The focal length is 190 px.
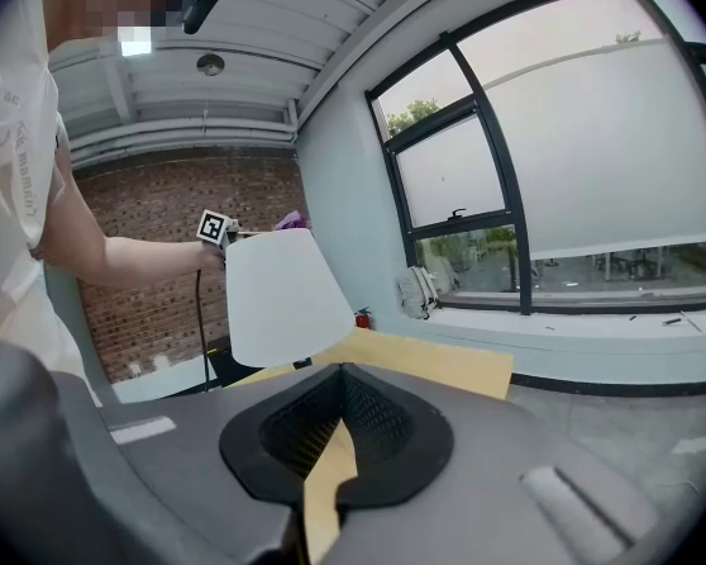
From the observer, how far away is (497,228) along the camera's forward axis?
1167 mm

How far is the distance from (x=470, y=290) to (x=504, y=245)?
48.7cm

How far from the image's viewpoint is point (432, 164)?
4.300ft

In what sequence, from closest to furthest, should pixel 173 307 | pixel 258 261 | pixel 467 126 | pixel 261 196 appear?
pixel 258 261 → pixel 467 126 → pixel 173 307 → pixel 261 196

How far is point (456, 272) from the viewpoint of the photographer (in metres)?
1.57

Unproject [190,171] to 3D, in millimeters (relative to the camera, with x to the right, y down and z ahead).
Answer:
(-1680, -1129, 1405)

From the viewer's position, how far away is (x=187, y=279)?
1478mm

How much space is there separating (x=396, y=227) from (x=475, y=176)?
747mm

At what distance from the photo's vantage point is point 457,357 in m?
0.43

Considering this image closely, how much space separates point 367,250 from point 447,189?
2.744ft

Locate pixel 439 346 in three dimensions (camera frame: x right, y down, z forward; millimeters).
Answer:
(241, 179, 500)

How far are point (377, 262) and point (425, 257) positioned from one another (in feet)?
1.58

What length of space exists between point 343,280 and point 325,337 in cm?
185.9

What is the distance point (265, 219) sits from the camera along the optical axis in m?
1.96

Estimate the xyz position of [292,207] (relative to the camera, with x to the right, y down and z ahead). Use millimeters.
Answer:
(-735, -922, 2168)

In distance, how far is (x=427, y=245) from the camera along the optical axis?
1.68 meters

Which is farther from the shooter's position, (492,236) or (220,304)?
(220,304)

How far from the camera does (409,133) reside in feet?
4.25

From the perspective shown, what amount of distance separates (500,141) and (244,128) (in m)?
2.25

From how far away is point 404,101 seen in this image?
4.157 feet

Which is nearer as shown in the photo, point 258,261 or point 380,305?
point 258,261

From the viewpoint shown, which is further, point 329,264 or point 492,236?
point 329,264

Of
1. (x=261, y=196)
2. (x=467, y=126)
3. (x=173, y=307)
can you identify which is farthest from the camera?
(x=261, y=196)
